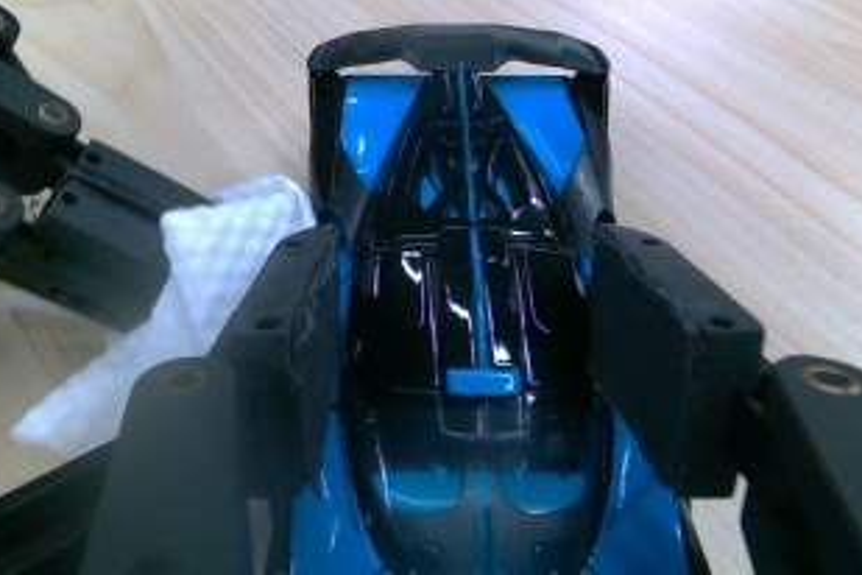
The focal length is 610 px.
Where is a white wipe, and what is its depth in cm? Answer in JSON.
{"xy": [221, 235], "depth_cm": 10.6}
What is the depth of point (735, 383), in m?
0.07
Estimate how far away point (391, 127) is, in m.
0.13
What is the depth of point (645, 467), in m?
0.09
